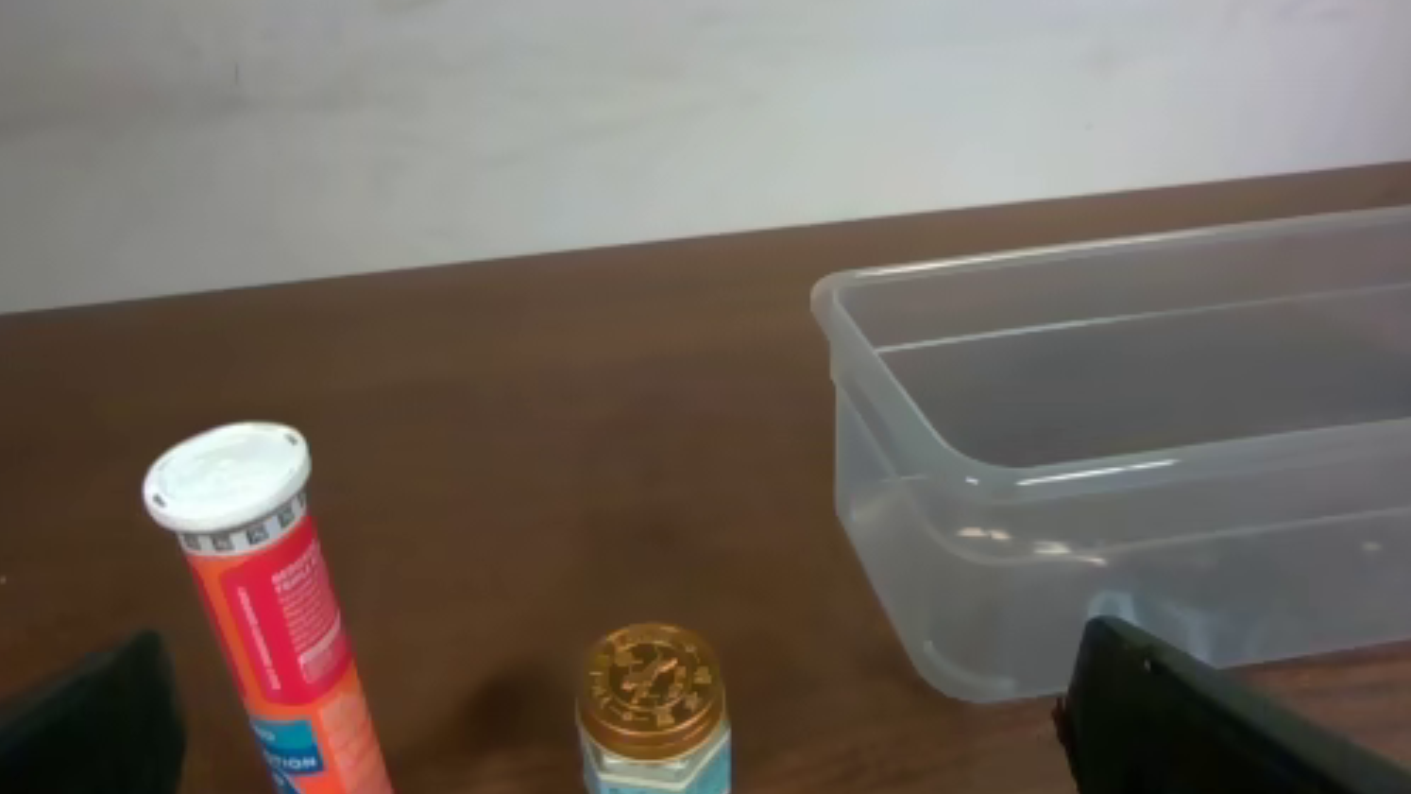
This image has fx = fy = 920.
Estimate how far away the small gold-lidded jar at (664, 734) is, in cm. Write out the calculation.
Real span ~ 4.0 cm
Endpoints: (580, 742), (730, 729)
Span in the image = sqrt((730 - 580)**2 + (742 - 729)**2) = 151 px
Distance = focal length * real span / span in the image = 920 * 4.0 / 151 = 24.4 cm
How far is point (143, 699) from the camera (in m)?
0.089
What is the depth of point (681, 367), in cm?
48.9
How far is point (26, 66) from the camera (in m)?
0.534
